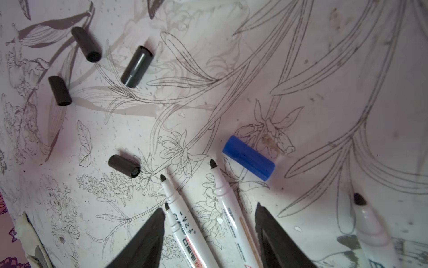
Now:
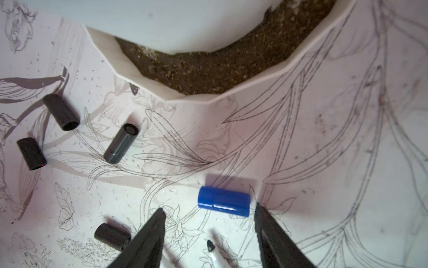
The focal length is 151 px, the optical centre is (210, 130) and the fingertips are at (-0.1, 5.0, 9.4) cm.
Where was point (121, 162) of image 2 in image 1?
[136, 91]
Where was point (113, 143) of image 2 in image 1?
[130, 64]
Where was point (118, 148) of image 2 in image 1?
[135, 69]
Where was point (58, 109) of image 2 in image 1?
[82, 39]
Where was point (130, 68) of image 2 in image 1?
out of view
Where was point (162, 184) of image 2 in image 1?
[172, 109]
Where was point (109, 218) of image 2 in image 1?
[122, 150]
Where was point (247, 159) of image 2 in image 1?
[255, 70]
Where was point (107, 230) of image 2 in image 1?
[120, 159]
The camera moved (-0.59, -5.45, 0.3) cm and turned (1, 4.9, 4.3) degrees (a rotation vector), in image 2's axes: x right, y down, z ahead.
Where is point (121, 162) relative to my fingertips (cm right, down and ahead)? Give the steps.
Match in image 1: (136, 91)
Lens distortion: small, but non-square pixels can throw off triangulation
Depth by eye ~ 13.9 cm
Right of the camera ~ -8.1 cm
Down from the camera ~ 2.8 cm
Offset = (right, down, depth) - fingertips = (-8.1, 2.8, 13.9) - (-0.1, 5.0, 9.4) = (-8.0, -2.2, 4.5) cm
Would closing now pinch that exact spot? no
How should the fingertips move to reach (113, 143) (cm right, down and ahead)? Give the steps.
Match in image 1: (130, 64)
Lens distortion: small
Corrected for the turn = (130, 64) rotated by (-1, -4.9, -4.3) degrees = (108, 71)
Disparity in y = 71 - 143 = -72 px
Pixels from centre = 71 - 130 = -59 px
Depth = (focal length * move down - pixels from centre * move ahead) / disparity = (151 * (-5.45) - (-59) * 0.3) / (-72) = (-822.95 - (-17.7)) / (-72) = -805.25 / (-72) = 11.2 cm
Right of the camera = (x - centre x) * depth / focal length = (113 - 210) * 11.2 / 151 = -7.2 cm
Down from the camera = (y - centre y) * depth / focal length = (143 - 130) * 11.2 / 151 = 1.0 cm
Offset = (right, down, depth) - fingertips = (-7.2, 1.0, 11.2) - (-0.1, 5.0, 9.4) = (-7.1, -4.0, 1.8) cm
Would closing now pinch that exact spot? no
